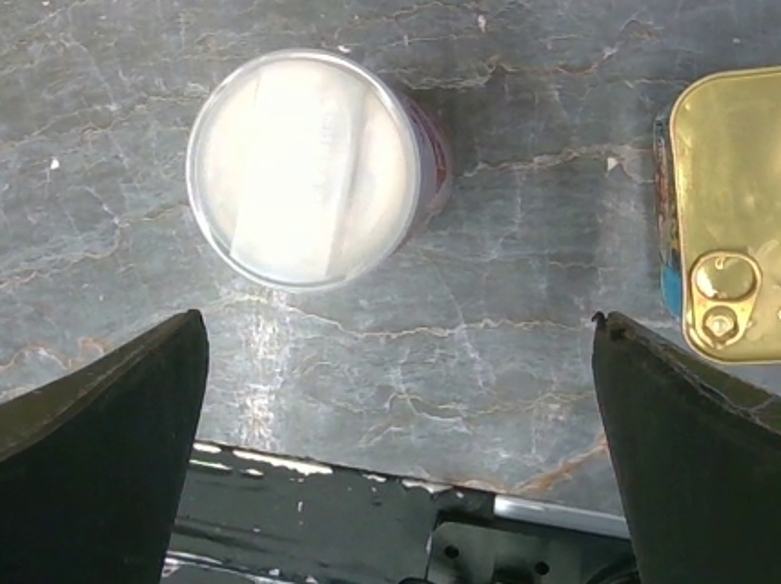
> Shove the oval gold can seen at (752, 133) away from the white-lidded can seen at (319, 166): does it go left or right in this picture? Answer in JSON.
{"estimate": "right"}
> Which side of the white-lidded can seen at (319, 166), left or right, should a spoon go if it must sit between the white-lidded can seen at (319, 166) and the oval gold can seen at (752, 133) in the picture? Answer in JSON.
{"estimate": "right"}
